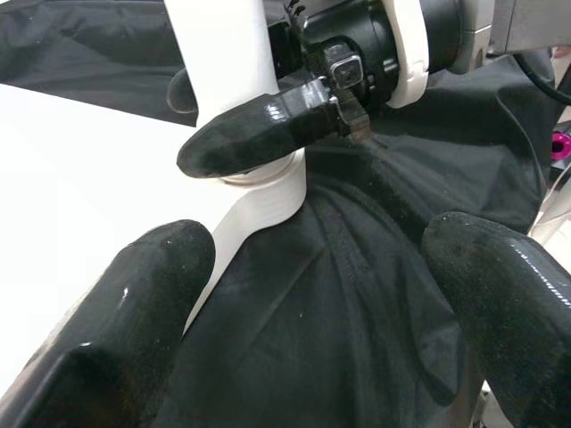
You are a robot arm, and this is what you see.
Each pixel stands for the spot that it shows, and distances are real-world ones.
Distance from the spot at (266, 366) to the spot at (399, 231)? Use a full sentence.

The direct distance between the spot at (399, 231) and the spot at (266, 366) works out to 9.2cm.

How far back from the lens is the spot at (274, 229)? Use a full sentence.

The range from the camera to the spot at (274, 229) is 19.2cm.

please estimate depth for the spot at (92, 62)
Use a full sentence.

The camera sees the spot at (92, 62) at a depth of 31.1cm.

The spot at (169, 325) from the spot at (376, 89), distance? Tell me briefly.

Straight-line distance, the spot at (169, 325) to the spot at (376, 89): 12.1cm.

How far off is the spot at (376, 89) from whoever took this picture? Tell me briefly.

The spot at (376, 89) lies at roughly 14.7cm from the camera.

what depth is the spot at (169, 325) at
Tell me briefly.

The spot at (169, 325) sits 7.1cm from the camera.

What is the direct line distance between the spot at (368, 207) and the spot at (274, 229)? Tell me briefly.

Straight-line distance, the spot at (368, 207) to the spot at (274, 229): 5.2cm.

